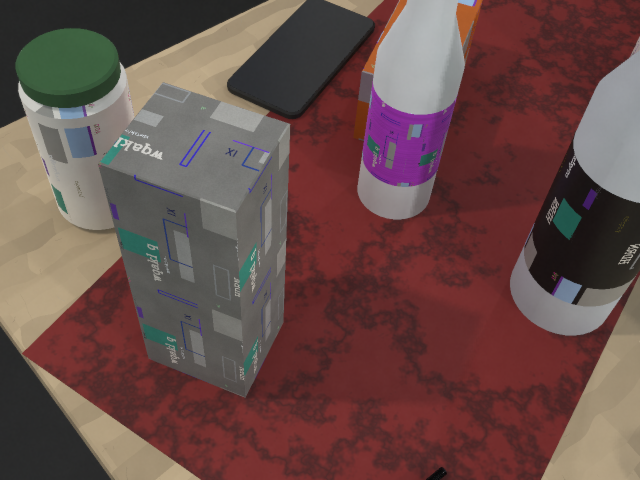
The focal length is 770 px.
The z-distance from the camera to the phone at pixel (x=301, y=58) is 0.709 m.
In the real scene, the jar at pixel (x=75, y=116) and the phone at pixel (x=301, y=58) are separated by 0.274 m, point to point.
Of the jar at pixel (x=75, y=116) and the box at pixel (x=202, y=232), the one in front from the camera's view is the box.
